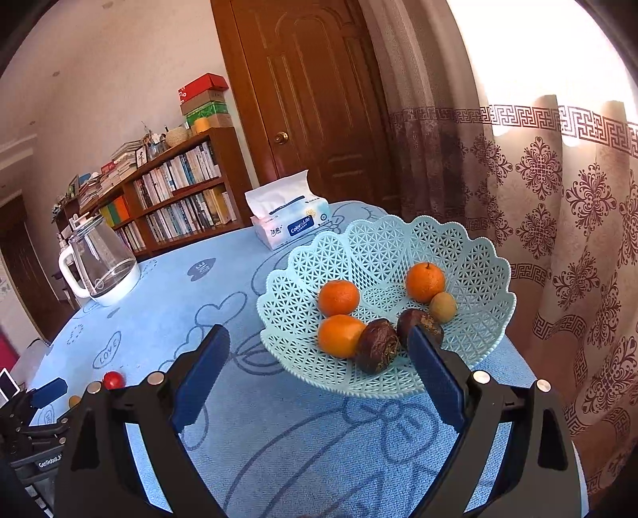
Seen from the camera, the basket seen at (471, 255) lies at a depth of 8.1 inches.
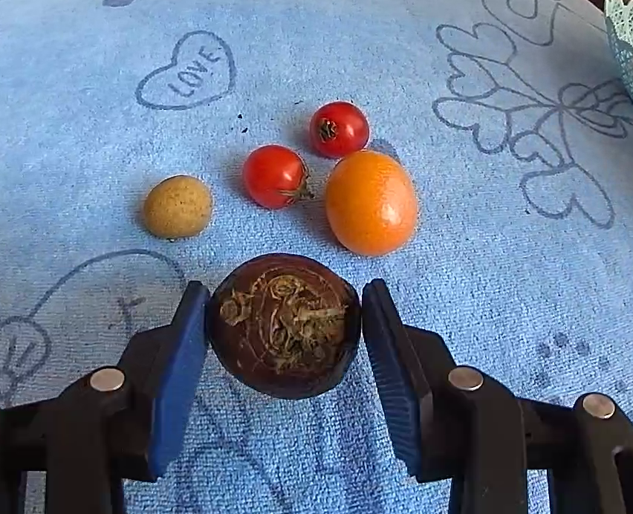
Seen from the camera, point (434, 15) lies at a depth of 13.1 inches.
